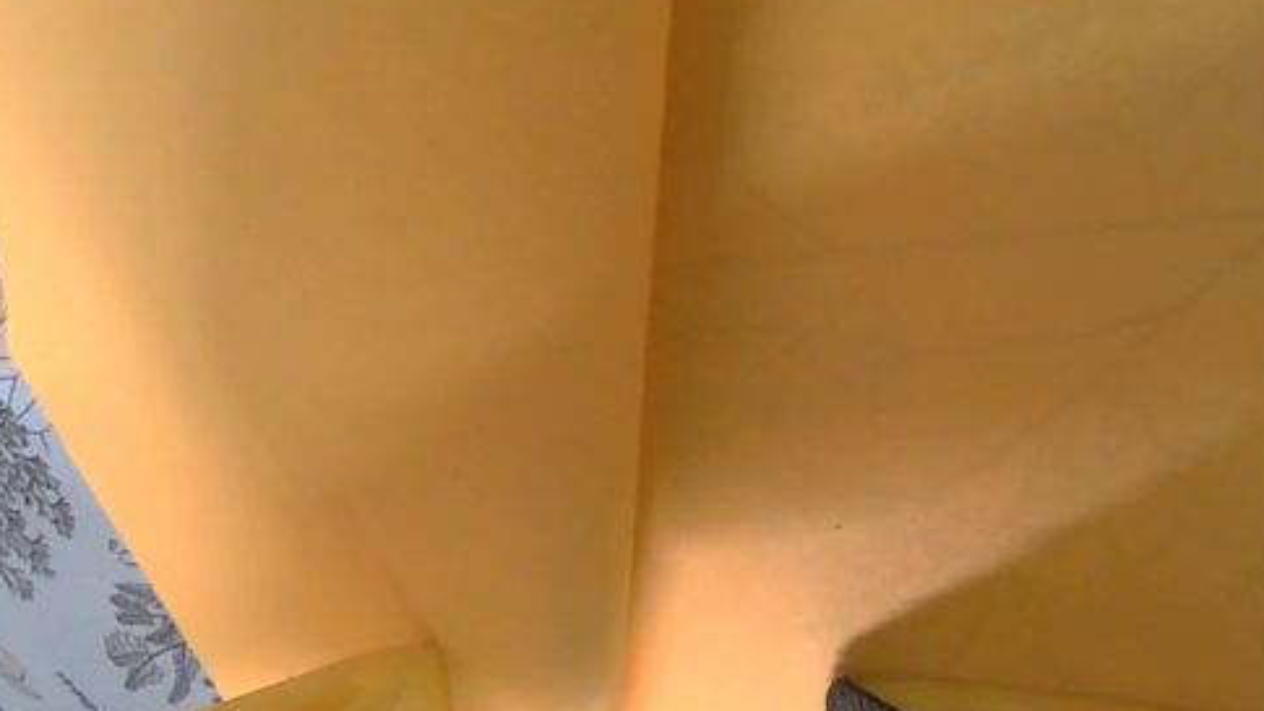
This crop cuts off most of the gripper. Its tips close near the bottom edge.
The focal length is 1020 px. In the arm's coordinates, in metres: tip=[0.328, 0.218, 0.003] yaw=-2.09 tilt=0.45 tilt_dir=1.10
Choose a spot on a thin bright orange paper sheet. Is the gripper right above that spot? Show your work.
Thin bright orange paper sheet: at (1035, 14)
Where the gripper would land: (688, 666)
Gap right in the image ≈ 0.023 m
Gap up in the image ≈ 0.061 m
Image right, in the arm's axes = (cos(yaw), sin(yaw)) = (cos(-2.09), sin(-2.09)) = (-0.496, -0.868)
Image up, in the arm's axes = (-sin(yaw), cos(yaw)) = (0.868, -0.496)
Move = gap right · image right + gap up · image up = 0.023 · (-0.496, -0.868) + 0.061 · (0.868, -0.496) = (0.042, -0.050) m
New position = tip + move = (0.328, 0.218) + (0.042, -0.050) = (0.370, 0.168) m
Length of the move = √(0.042² + (-0.050)²) = 0.065 m
Lined up (within 0.02 m)? 0.065 ≥ 0.02, so no
